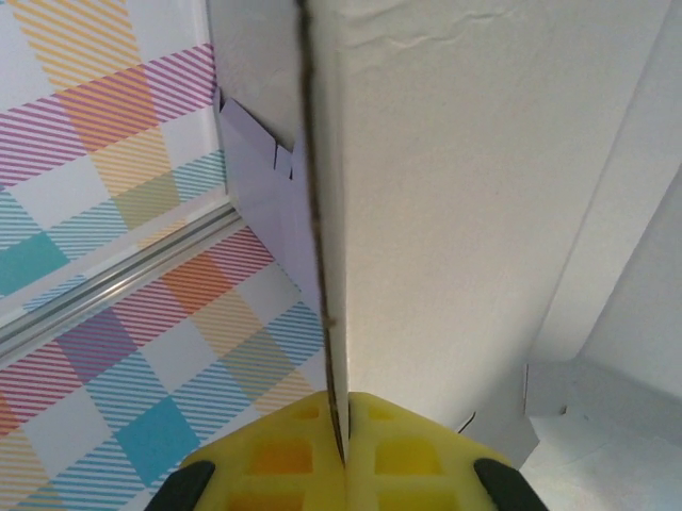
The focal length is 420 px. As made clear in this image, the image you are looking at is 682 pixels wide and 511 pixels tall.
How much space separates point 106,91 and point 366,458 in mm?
480

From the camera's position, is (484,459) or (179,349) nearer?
(484,459)

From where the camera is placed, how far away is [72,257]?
0.592 meters

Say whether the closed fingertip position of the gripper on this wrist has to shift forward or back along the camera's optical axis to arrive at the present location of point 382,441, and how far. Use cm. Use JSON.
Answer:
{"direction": "back", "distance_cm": 2.2}

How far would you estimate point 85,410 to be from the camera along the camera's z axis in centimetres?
59.8

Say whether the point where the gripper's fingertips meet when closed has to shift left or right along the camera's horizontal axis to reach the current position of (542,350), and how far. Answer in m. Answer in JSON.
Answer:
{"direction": "right", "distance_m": 0.110}

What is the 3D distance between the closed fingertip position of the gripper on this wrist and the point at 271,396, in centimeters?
59.4

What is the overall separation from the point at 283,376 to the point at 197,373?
13.3 centimetres

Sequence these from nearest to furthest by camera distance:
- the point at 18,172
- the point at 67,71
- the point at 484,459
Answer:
1. the point at 484,459
2. the point at 67,71
3. the point at 18,172

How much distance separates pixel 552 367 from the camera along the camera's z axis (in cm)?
22.8

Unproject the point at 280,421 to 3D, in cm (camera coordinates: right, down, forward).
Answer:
(-1.0, 3.0, 7.6)

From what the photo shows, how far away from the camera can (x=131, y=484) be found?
569mm

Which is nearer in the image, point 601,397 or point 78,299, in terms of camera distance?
point 601,397

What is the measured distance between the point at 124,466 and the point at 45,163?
414mm

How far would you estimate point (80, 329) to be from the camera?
64.5 centimetres

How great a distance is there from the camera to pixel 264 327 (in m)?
0.696

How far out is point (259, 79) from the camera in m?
0.419

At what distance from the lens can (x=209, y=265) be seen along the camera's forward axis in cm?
72.7

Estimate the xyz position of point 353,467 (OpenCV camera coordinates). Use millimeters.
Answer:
(3, 31, 62)

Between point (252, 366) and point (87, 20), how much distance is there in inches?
19.42

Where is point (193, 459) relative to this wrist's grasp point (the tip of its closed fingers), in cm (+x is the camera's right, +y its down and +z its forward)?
(-2.4, -0.3, -2.8)

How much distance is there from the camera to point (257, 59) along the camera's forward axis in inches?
15.82

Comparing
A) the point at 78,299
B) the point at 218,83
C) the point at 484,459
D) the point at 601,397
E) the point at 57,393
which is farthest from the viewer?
the point at 78,299

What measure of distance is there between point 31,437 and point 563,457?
25.94 inches

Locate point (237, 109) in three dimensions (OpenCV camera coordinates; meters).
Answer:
(-0.115, -0.173, 0.487)

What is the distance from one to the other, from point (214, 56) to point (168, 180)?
0.650 ft

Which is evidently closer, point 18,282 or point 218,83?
point 218,83
